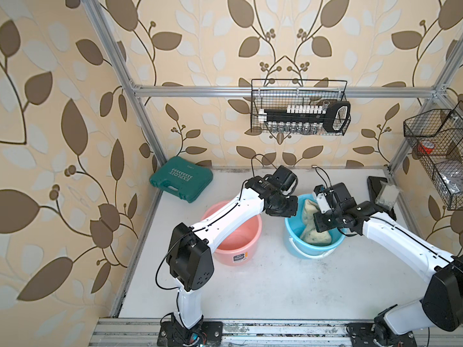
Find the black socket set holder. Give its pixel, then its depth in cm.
(331, 117), 84.8 cm
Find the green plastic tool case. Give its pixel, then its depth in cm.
(187, 179), 110.9 cm
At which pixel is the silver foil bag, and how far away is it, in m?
(452, 173), 0.745 m
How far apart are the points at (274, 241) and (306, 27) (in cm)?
77.2
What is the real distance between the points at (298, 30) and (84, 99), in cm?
71.3
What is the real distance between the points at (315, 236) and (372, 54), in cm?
67.6
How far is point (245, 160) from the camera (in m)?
1.221
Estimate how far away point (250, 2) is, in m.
0.737
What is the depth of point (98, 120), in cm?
78.2
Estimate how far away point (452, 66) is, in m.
0.843
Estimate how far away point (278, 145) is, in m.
1.161
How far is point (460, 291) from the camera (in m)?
0.453
